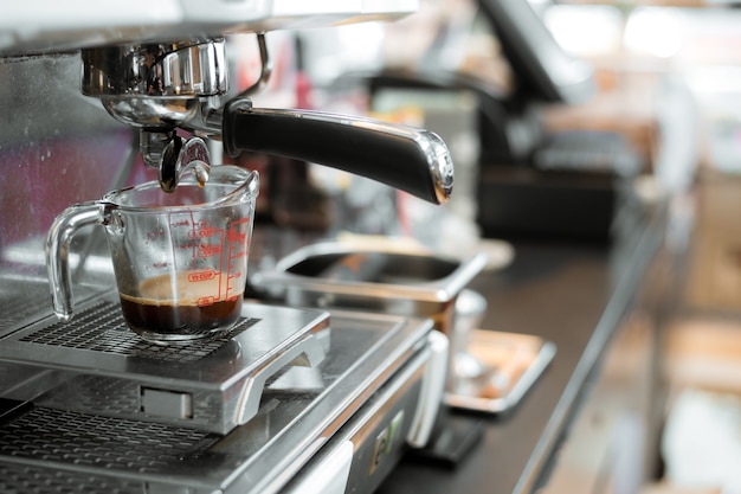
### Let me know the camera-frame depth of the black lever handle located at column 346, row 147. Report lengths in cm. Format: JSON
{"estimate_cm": 78.5}

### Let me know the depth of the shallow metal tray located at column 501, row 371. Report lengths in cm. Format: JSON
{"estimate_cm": 116.4}

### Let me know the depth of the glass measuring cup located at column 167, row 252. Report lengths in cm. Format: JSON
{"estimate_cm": 78.6}

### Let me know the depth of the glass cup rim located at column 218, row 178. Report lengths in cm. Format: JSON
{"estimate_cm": 84.1}

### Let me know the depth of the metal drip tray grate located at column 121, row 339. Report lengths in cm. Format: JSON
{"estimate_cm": 80.4}

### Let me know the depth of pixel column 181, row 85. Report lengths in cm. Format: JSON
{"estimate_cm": 76.0}

